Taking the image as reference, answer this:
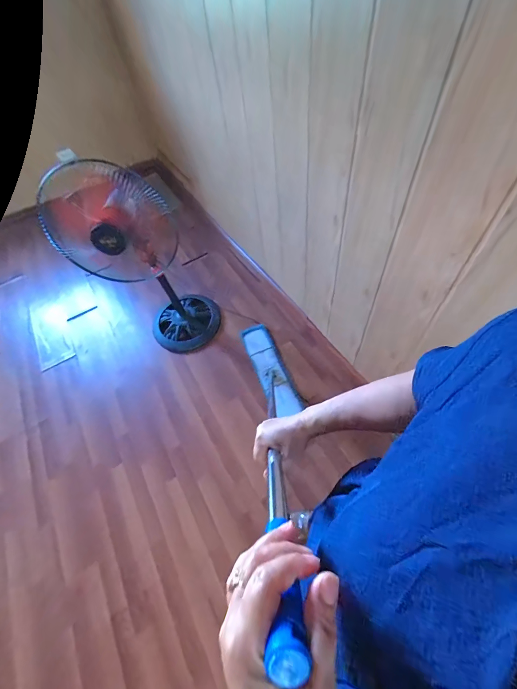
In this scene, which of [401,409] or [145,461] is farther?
[145,461]

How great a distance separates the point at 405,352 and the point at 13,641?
1688 millimetres

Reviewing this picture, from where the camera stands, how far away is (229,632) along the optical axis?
0.19 metres

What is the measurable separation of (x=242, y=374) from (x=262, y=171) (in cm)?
94.9

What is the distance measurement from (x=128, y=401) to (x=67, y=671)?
0.93m

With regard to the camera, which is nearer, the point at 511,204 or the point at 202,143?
the point at 511,204

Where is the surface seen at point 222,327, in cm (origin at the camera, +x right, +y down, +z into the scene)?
(-19.3, -9.2, 163.1)

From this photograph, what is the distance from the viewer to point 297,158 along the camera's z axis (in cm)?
108.2

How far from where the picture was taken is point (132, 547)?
1155 millimetres

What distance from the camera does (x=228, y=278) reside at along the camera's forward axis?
75.65 inches

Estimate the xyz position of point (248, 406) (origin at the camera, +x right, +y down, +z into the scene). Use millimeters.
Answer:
(-44, 286, 1397)

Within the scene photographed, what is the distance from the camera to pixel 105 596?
1098mm

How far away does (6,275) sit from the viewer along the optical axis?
80.65 inches

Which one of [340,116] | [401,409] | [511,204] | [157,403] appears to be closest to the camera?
[401,409]

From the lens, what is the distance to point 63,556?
46.10 inches

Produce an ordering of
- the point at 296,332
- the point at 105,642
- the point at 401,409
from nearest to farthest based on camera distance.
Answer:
the point at 401,409 → the point at 105,642 → the point at 296,332

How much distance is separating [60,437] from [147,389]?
1.408 feet

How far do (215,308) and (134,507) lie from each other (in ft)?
3.29

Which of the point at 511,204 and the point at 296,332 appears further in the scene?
the point at 296,332

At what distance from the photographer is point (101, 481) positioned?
4.172ft

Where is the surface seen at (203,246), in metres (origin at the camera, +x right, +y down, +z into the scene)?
(-0.362, -0.647, 1.998)

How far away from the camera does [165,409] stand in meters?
1.42

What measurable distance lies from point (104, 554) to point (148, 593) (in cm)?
22.8
